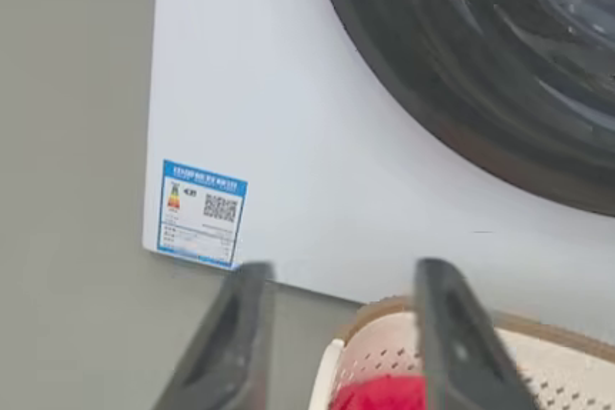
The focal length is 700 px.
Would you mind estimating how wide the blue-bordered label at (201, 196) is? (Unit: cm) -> Something like 7.5cm.
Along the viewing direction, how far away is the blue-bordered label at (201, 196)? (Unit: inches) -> The depth is 23.7in.
